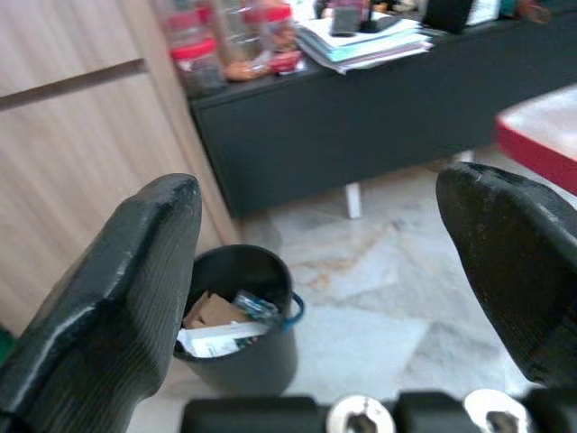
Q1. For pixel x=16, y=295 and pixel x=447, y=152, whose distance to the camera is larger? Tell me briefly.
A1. I think pixel x=447, y=152.

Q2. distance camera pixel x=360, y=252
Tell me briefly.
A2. Maybe 113.2 centimetres.

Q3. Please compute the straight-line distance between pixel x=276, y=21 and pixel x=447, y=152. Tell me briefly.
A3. Around 58.3 centimetres, point to point.

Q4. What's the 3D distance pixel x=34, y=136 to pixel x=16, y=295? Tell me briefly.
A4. Approximately 40.5 centimetres.

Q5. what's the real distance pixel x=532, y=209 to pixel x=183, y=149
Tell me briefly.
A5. Best guess: 68.1 centimetres.

